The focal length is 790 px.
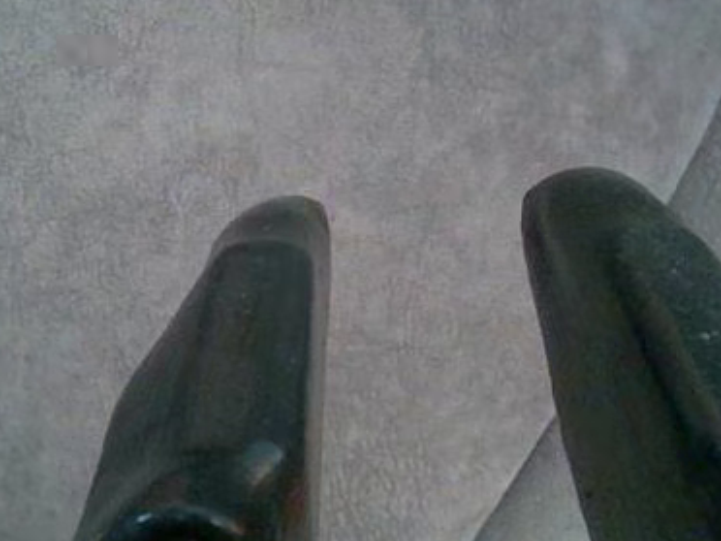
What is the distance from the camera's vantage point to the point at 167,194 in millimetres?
246

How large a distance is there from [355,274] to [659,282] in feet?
0.64

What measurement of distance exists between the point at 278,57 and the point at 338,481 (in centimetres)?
14.5

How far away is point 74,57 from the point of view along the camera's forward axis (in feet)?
0.79

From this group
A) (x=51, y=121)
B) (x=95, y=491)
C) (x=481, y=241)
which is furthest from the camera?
(x=481, y=241)

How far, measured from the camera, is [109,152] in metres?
0.24

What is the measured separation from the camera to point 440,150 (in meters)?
0.28

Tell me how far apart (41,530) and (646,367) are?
0.25 m

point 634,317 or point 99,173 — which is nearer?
point 634,317

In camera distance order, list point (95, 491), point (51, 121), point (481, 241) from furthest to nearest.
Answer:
point (481, 241), point (51, 121), point (95, 491)

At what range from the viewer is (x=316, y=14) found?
10.39 inches

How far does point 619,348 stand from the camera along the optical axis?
69mm

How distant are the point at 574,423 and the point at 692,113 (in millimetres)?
282

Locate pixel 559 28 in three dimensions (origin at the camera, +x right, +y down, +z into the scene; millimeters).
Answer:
(74, -91, 299)

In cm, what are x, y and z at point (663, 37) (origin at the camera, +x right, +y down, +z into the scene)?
(12.1, -9.4, 32.2)

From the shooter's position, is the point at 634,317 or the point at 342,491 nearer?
the point at 634,317

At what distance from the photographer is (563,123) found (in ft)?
0.97

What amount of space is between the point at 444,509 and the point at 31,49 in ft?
0.68

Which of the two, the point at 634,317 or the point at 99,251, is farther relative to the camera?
the point at 99,251

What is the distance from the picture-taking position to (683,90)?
324 mm

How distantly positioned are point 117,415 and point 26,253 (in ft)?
0.63

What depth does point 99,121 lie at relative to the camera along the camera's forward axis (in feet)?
0.79

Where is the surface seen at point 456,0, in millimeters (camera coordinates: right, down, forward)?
(34, -97, 283)
